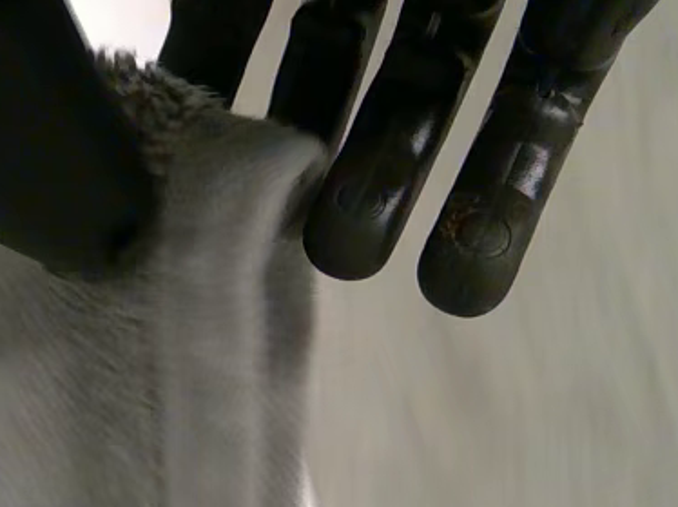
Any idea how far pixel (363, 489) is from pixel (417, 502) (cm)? Approximately 4.9cm.
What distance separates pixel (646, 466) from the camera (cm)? 59.2cm from the camera.
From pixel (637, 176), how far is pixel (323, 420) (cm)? I get 33.0cm.
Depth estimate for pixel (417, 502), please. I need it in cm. Approximately 63.5cm.
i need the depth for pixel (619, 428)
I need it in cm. About 59.7cm from the camera.
